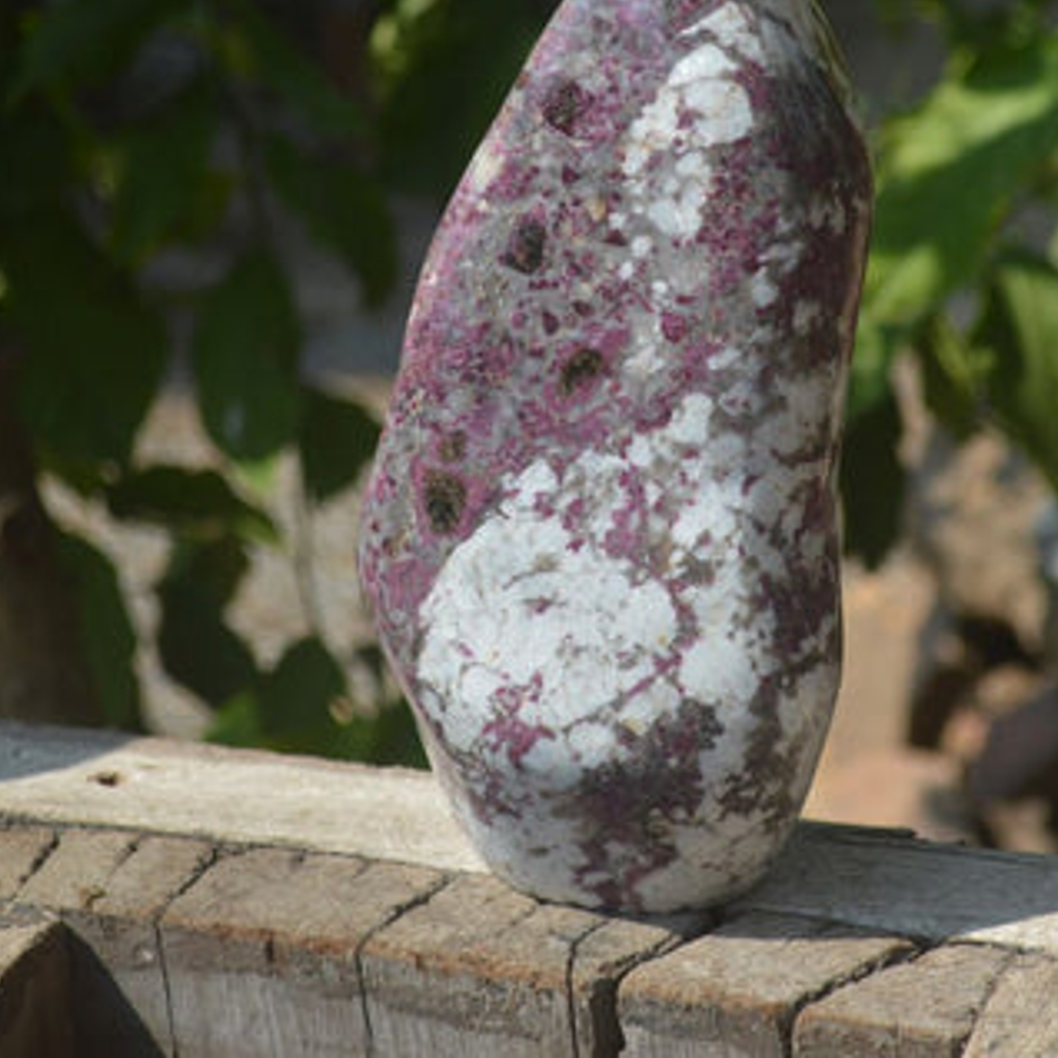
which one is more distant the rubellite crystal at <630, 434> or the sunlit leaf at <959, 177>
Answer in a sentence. Comparing the rubellite crystal at <630, 434> with the sunlit leaf at <959, 177>, the object at greater depth is the sunlit leaf.
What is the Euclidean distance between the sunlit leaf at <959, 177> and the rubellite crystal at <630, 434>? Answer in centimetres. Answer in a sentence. The rubellite crystal at <630, 434> lies at a distance from the sunlit leaf at <959, 177> of about 16cm.
